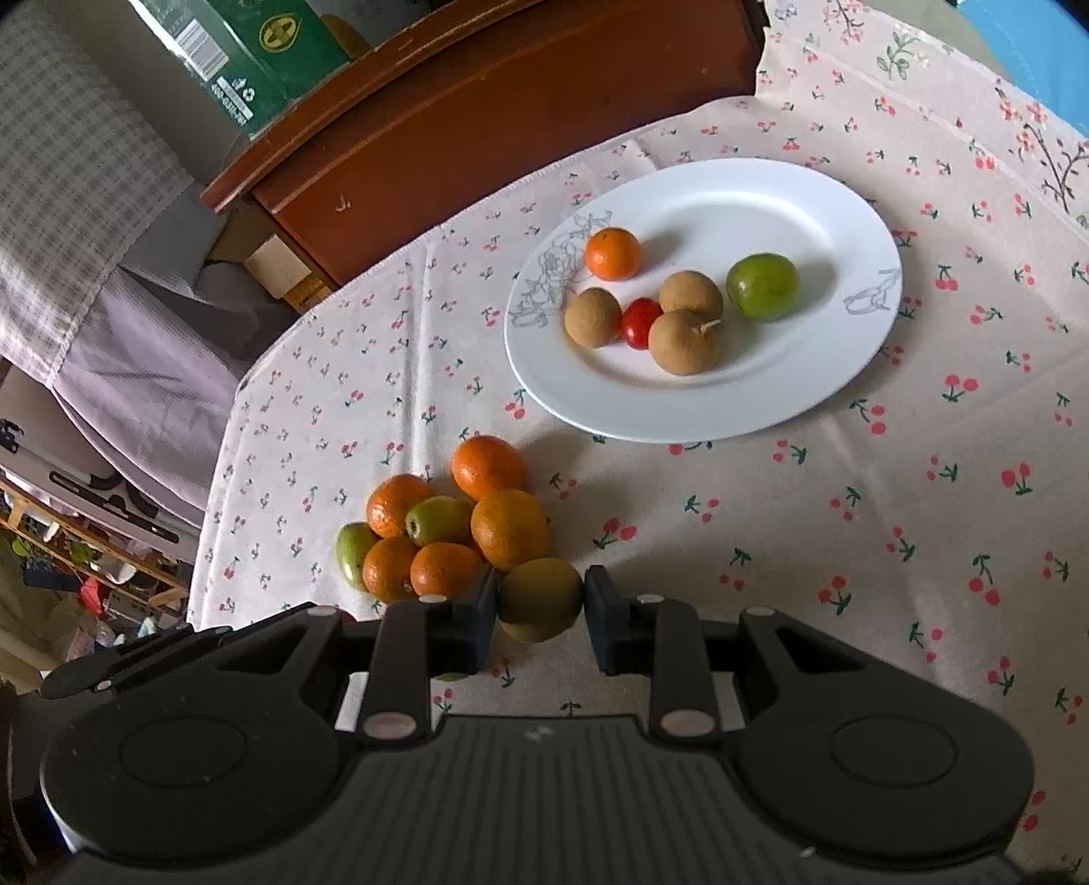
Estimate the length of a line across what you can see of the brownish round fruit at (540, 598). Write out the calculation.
Actual size ≈ 2.4 cm
Opposite edges: (540, 558), (540, 641)
Size in the image = 641 - 558 = 83 px
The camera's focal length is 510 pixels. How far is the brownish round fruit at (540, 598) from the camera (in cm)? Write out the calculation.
Distance = focal length × actual size / size in the image = 510 × 2.4 / 83 = 14.7 cm
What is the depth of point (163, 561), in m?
0.765
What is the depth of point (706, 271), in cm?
23.6
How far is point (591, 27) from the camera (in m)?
0.269
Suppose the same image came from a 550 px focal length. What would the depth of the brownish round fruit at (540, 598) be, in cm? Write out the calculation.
Distance = focal length × actual size / size in the image = 550 × 2.4 / 83 = 15.9 cm
